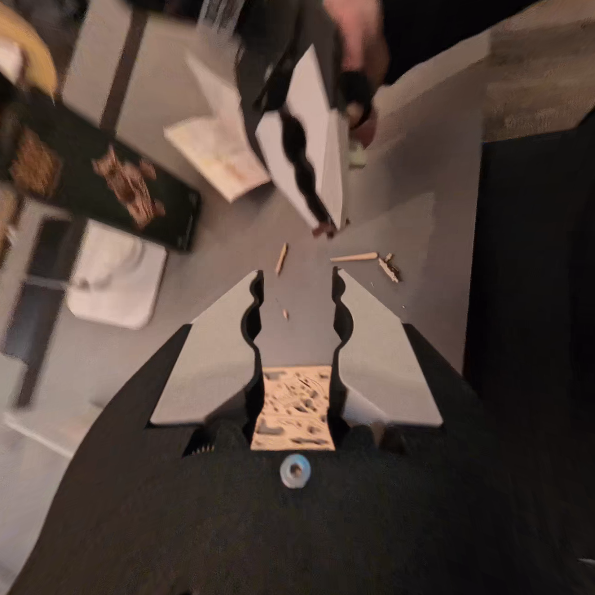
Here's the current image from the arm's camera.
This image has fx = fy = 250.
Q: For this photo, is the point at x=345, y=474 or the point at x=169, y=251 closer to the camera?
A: The point at x=345, y=474.
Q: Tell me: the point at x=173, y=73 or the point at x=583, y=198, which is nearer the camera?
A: Pretty sure it's the point at x=583, y=198.
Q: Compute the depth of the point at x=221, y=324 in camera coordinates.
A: The camera is 92 mm from the point at x=221, y=324.
